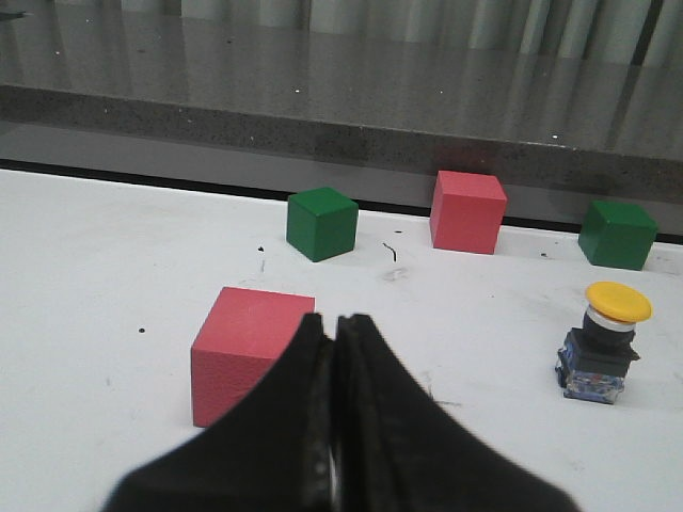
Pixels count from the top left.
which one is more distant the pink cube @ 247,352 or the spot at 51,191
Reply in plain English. The spot at 51,191 is more distant.
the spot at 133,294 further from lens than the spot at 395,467 yes
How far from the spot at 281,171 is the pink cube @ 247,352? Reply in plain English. Best guess: 32.9 cm.
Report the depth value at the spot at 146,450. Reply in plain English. The depth is 29.1 cm.
